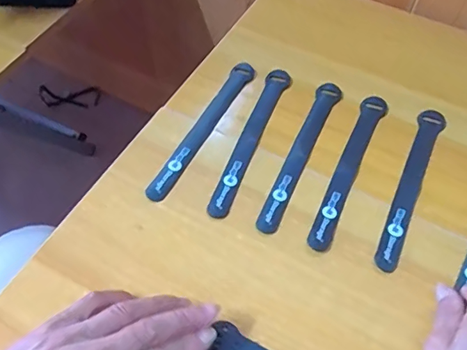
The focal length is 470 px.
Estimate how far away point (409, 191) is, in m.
0.448
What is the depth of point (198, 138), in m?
0.484
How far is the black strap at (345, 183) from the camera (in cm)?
46.1
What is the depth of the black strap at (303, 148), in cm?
47.2
